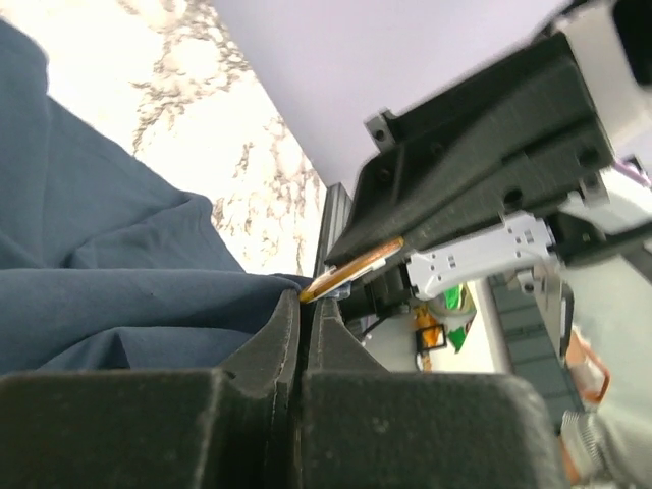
| camera-nearest of the spot at pixel (53, 195) and the spot at pixel (174, 78) | The spot at pixel (53, 195) |
| dist the spot at pixel (86, 150) to the spot at pixel (59, 291) | 21.7 cm |
| depth reading for the spot at pixel (86, 150) | 32.4 cm |
| distance camera to the spot at pixel (89, 308) | 15.8 cm |
| measured depth of the spot at pixel (137, 37) | 42.9 cm |
| the spot at pixel (59, 291) depth from viewpoint | 15.5 cm |
| depth reading for the spot at pixel (228, 207) | 48.8 cm |
| measured distance the spot at pixel (53, 195) to the spot at pixel (89, 308) | 17.8 cm |
